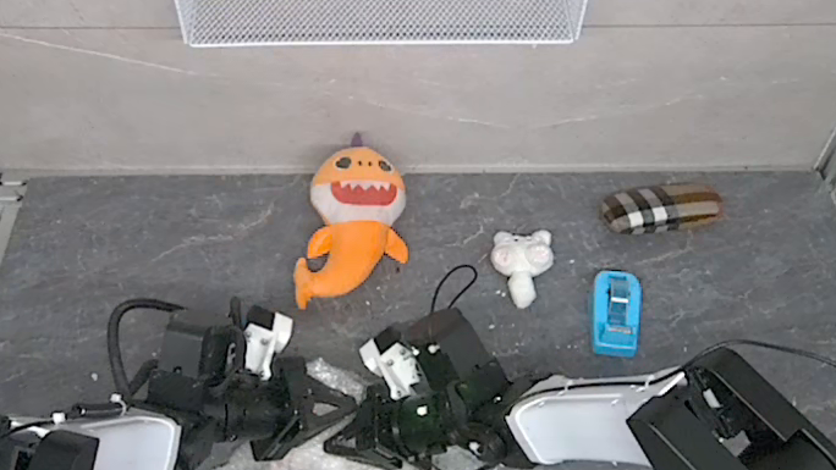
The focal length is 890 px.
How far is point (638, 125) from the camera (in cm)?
120.3
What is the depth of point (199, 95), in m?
1.170
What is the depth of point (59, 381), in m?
1.027
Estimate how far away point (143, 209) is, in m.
1.192
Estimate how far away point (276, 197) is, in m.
1.207
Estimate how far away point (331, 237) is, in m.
1.102
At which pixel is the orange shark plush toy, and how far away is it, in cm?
(357, 189), 110.0 cm
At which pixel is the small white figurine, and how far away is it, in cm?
(522, 259), 109.3 cm
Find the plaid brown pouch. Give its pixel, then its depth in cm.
(659, 208), 114.4 cm
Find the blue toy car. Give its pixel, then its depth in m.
(620, 308), 1.045 m
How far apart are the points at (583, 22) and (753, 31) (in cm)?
29.5
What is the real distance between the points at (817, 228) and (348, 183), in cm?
62.5
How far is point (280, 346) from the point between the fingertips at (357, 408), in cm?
10.2
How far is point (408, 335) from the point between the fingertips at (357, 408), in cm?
11.7
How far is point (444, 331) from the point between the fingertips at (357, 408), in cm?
15.5
